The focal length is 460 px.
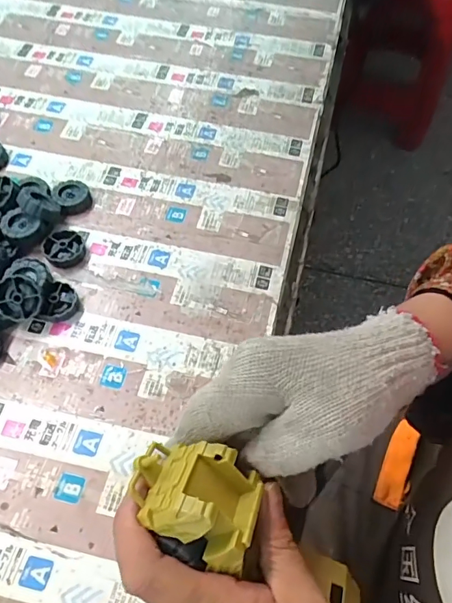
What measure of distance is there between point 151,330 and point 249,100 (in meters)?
0.323

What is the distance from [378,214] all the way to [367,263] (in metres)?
0.158

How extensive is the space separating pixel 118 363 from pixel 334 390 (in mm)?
231

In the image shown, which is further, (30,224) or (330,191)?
(330,191)

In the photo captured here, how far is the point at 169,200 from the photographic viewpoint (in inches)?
19.80

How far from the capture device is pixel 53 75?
61.2 centimetres

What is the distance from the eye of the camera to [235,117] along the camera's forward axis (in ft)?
1.862

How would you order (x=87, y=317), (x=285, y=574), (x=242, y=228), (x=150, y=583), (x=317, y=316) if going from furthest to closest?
(x=317, y=316) → (x=242, y=228) → (x=87, y=317) → (x=285, y=574) → (x=150, y=583)

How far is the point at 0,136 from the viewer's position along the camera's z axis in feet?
1.823

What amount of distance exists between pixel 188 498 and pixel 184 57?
57.6cm

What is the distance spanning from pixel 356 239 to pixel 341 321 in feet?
0.817

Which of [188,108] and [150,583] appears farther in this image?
[188,108]

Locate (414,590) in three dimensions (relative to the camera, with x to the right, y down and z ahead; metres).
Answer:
(0.116, 0.179, 0.268)

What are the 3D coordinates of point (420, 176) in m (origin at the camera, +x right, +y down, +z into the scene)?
(0.560, -0.357, 1.343)

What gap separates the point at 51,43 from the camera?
0.645 metres

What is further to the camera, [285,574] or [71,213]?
[71,213]

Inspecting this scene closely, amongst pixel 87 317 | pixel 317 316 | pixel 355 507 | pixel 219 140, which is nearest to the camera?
pixel 355 507

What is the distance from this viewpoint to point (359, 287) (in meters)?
1.247

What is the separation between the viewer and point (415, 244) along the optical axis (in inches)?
51.31

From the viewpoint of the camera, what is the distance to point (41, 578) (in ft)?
1.022

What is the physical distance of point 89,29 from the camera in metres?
0.657

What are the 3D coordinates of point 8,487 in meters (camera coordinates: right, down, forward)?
(-0.166, 0.142, 0.346)

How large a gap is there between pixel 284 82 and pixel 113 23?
10.21 inches
